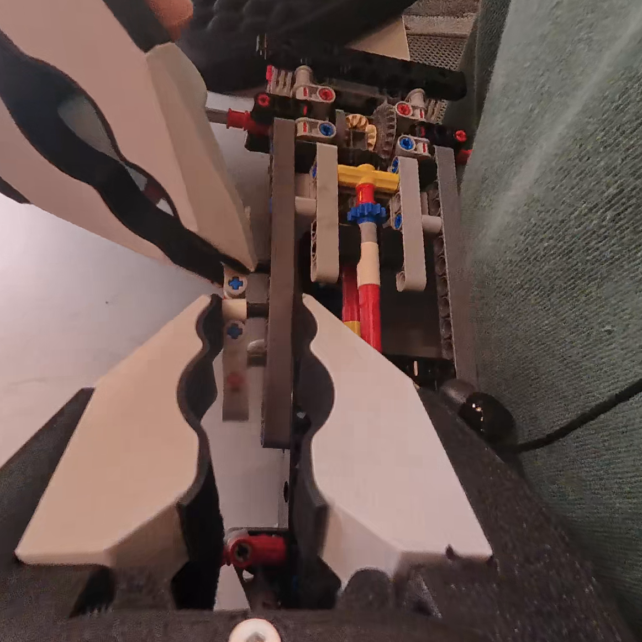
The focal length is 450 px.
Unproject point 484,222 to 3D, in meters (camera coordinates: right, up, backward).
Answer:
(0.052, 0.032, -0.160)

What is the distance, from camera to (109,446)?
0.075 m

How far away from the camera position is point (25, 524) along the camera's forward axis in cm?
6.0

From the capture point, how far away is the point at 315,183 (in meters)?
0.163

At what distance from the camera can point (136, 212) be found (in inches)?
5.24

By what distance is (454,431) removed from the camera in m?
0.088

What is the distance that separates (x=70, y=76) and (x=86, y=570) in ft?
0.360

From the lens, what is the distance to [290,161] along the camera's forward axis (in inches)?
6.39

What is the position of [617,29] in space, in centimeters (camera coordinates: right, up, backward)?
(5.4, 5.4, -9.6)

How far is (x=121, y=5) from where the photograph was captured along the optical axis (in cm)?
9.6

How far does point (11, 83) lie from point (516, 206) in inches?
5.67

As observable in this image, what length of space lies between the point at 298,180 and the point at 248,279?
45 millimetres

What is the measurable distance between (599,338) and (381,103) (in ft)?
0.410

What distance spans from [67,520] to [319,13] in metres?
0.273

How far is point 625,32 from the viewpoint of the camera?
0.093 metres

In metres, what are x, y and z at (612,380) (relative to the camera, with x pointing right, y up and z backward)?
(0.060, -0.013, -0.104)

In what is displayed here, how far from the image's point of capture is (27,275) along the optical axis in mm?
191

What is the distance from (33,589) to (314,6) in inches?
11.29
